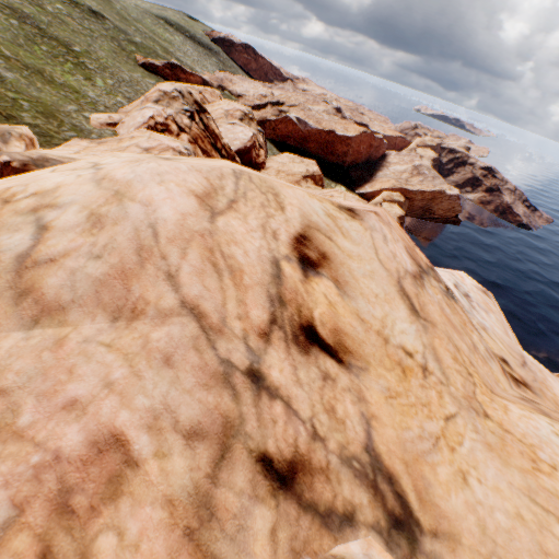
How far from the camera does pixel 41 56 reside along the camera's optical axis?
1622 inches

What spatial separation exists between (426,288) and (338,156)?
79759 mm

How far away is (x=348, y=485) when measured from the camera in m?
3.33

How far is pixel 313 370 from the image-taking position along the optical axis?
428 cm

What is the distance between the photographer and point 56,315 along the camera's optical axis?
346 centimetres

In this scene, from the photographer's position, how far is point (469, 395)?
6.02 meters

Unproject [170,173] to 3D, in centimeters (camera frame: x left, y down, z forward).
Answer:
(160, -154, 506)

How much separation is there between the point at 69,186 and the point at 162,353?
2.87 metres

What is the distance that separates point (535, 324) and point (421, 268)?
62.7 meters

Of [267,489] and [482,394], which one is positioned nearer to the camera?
[267,489]

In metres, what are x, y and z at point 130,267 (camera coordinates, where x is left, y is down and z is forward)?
(1.72, -0.14, 3.93)

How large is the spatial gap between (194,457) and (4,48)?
50.5 m

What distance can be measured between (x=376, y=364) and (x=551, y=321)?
71.6 metres

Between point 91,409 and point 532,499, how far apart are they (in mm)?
5492

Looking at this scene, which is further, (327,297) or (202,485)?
(327,297)

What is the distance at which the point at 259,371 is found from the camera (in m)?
3.77

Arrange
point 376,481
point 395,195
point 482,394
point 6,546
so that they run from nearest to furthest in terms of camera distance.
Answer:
point 6,546
point 376,481
point 482,394
point 395,195

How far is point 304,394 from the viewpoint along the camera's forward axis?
3.89m

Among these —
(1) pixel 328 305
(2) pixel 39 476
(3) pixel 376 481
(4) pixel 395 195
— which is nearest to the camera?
(2) pixel 39 476

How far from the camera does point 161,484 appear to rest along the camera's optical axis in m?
2.72

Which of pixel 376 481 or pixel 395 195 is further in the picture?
pixel 395 195

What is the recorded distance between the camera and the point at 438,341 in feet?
21.4

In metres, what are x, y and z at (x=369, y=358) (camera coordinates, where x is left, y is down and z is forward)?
(-1.29, 1.15, 5.13)
